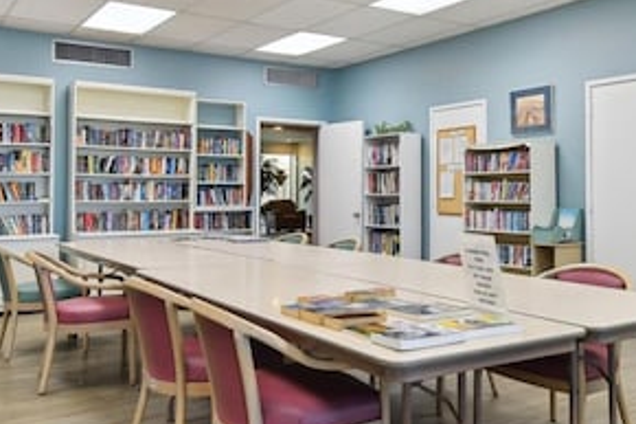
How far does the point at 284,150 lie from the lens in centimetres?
1488

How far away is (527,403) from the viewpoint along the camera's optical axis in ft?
13.1

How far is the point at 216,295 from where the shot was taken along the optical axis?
3.17m

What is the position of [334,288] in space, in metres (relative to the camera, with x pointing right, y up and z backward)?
(0.09, -0.35, -3.28)

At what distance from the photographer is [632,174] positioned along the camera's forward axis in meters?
5.40

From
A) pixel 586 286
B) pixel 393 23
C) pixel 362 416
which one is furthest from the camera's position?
pixel 393 23

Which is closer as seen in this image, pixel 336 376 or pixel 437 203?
pixel 336 376

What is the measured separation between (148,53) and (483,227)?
4.47 metres

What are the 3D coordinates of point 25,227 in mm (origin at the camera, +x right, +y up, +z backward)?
(-2982, -121, -7743)

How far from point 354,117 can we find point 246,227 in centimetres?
198

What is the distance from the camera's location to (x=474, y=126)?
23.3 ft

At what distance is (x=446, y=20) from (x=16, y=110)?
4593 millimetres

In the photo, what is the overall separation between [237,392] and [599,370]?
152 cm

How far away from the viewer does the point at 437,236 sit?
7750 millimetres

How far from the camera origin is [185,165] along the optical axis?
850cm

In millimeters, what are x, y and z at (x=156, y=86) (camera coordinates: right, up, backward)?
(-1868, 1515, -8445)

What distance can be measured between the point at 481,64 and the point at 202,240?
3305mm

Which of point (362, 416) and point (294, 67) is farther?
point (294, 67)

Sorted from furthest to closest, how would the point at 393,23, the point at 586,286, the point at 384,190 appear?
the point at 384,190
the point at 393,23
the point at 586,286

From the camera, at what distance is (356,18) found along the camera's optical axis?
6.63m

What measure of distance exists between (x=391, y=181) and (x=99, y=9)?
364cm

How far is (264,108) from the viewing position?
9105 millimetres

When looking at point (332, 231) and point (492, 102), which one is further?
point (332, 231)
